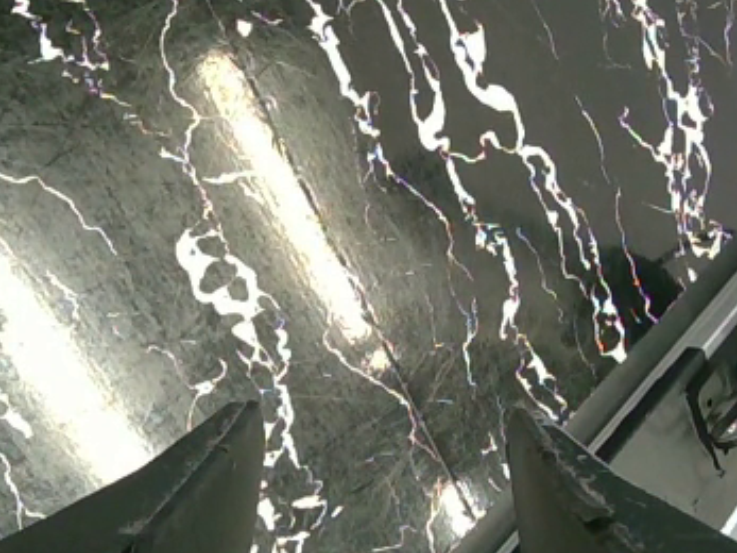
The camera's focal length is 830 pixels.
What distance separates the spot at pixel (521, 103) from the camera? around 0.421 m
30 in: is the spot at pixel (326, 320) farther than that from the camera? no
